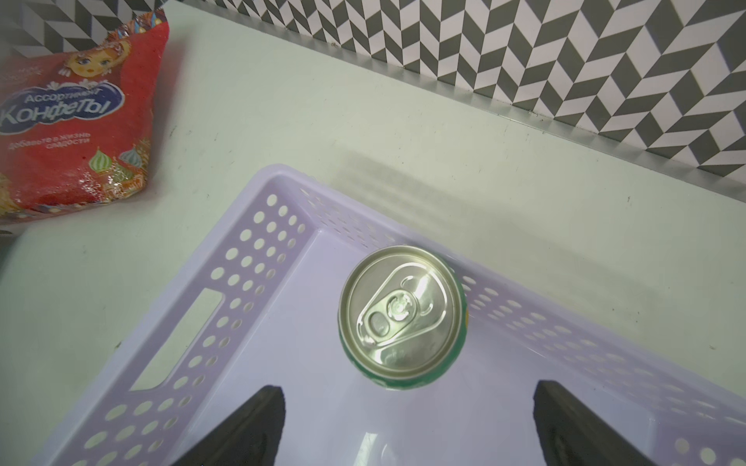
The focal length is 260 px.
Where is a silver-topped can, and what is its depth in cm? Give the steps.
Location: (402, 305)
Endpoints: (339, 308), (466, 326)
Span in the image = √((466 - 339)² + (326 - 308)²) = 128 px
Actual span ≈ 5.6 cm
Depth = focal length · actual span / span in the image = 260 · 5.6 / 128 = 11.4 cm
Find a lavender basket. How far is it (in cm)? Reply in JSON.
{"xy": [273, 263], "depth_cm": 22.6}
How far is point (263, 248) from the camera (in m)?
0.212
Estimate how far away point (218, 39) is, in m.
0.371
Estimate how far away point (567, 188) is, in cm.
26.9
